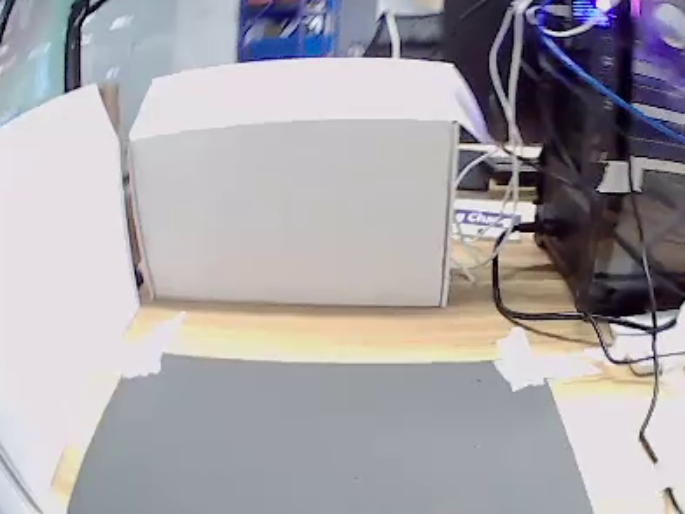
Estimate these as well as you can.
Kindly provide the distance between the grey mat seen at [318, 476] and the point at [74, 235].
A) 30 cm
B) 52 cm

A)

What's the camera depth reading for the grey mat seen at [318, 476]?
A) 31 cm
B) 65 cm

A)

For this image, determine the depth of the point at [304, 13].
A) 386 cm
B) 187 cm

A)

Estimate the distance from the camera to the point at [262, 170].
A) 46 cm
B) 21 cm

A)

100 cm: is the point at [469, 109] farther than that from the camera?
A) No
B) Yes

A)

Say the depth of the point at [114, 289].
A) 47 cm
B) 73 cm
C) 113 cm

A)

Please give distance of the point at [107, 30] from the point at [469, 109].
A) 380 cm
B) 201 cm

A)

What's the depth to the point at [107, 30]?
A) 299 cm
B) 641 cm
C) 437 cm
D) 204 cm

A)

